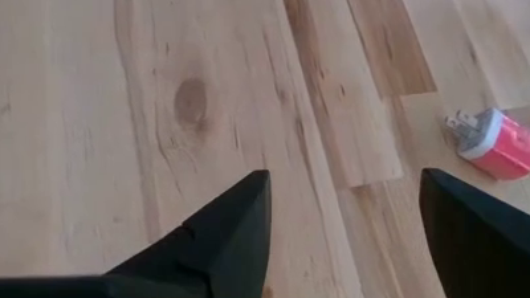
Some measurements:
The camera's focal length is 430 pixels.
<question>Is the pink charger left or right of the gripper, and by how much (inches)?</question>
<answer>right: 4 inches</answer>
